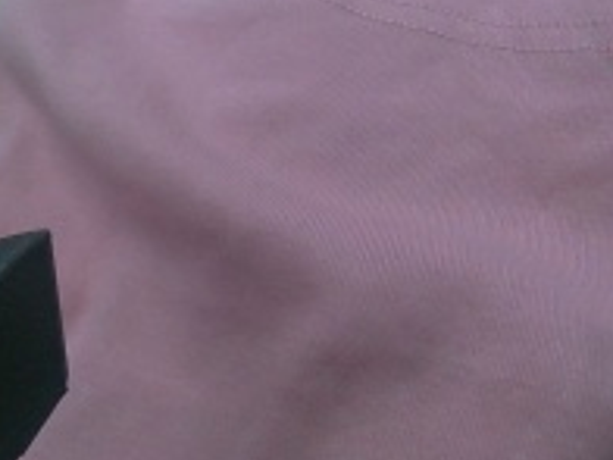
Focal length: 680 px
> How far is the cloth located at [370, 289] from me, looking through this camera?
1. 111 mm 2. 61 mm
1
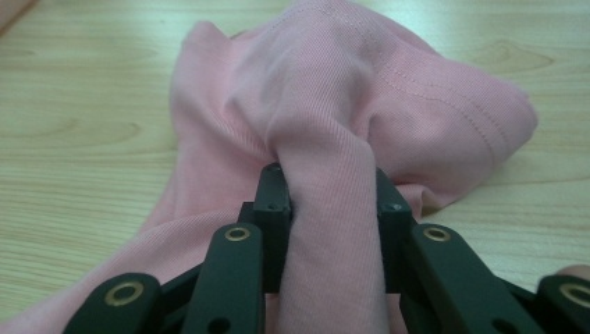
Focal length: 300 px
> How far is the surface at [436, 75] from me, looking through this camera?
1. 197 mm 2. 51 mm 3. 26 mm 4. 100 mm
4
